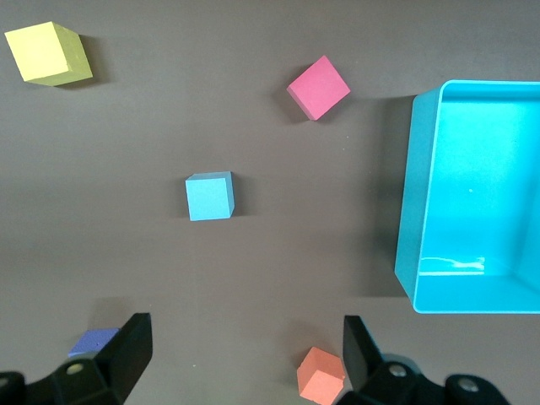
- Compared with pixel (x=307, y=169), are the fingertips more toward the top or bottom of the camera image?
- bottom
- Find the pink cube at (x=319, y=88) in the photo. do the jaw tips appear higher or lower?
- lower
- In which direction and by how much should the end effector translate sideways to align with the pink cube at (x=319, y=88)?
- right by 7.6 cm
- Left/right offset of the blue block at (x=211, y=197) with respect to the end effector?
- left by 7.2 cm
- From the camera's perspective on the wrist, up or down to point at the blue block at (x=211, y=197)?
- up
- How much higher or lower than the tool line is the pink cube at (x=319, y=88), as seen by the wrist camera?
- up by 18.1 cm
